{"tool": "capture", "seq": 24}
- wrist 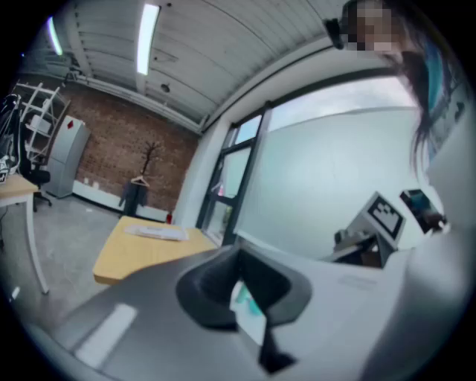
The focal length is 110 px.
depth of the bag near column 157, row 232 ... 53.7 cm
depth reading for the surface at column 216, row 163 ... 201.1 cm
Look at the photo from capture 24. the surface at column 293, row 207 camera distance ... 87.5 cm
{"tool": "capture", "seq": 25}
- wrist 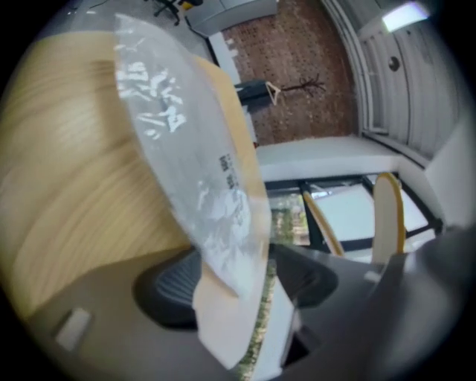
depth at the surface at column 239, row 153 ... 24.6 cm
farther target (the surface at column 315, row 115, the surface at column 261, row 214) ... the surface at column 315, row 115
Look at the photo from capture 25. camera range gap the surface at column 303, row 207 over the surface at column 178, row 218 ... 112.4 cm
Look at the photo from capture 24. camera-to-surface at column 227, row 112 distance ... 188.2 cm
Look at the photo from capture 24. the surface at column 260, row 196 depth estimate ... 116.5 cm
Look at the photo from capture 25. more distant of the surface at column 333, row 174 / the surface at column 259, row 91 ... the surface at column 259, row 91
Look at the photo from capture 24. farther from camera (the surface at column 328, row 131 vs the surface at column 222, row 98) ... the surface at column 222, row 98
